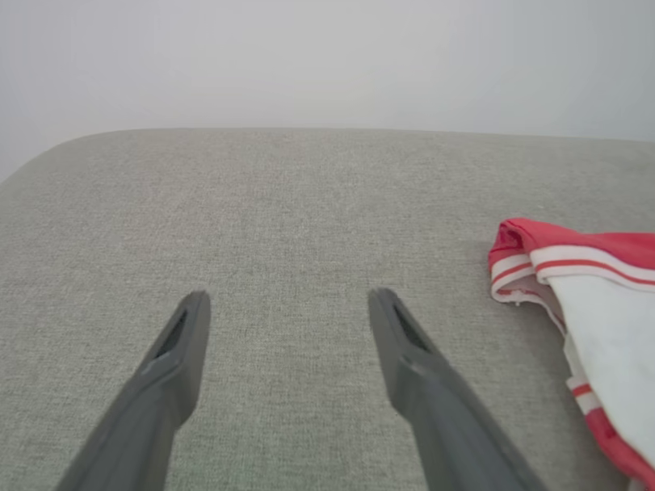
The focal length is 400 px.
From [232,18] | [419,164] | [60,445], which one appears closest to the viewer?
[60,445]

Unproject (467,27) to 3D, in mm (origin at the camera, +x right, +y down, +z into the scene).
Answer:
(175, -275, 510)

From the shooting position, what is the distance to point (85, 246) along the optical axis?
0.840 feet

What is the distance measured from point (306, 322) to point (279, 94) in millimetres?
415

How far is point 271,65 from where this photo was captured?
51.4cm

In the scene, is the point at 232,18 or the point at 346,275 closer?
the point at 346,275

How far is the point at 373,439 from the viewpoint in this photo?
166 millimetres

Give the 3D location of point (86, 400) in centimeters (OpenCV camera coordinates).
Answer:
(-10.9, 7.1, 17.2)

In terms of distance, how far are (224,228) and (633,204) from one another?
0.290 metres

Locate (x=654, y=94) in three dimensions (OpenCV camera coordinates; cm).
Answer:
(45.4, -21.0, 57.6)

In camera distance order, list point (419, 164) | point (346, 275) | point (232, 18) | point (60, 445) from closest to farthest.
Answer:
point (60, 445) < point (346, 275) < point (419, 164) < point (232, 18)

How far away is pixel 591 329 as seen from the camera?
0.176 metres

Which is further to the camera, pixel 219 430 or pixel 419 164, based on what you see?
pixel 419 164

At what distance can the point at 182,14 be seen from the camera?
0.474 meters

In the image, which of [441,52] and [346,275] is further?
[441,52]

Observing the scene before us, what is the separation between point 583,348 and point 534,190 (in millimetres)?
167

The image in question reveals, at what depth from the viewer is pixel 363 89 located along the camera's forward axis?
0.541 metres

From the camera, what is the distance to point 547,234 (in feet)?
0.685

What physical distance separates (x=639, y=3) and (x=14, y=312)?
72.5 cm

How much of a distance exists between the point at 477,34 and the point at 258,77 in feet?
0.934

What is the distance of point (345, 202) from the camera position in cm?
29.1

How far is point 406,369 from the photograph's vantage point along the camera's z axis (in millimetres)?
79

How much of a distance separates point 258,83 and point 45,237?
1.156 ft
